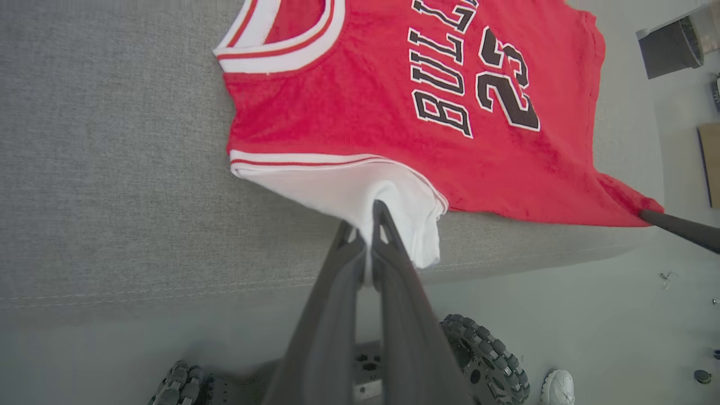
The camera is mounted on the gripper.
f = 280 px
The point at (511, 187): less than 20 cm from camera? Format: JSON

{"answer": false}

Is the point at (95, 302) or is the point at (397, 25) the farther one from the camera? Format: JSON

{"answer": "point at (397, 25)"}

depth check: the point at (77, 251) vs the point at (462, 269), which is farther
Format: JSON

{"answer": "point at (462, 269)"}

For this image, determine the depth of the point at (97, 57). Measure in cm. Format: JSON

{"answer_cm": 15.0}

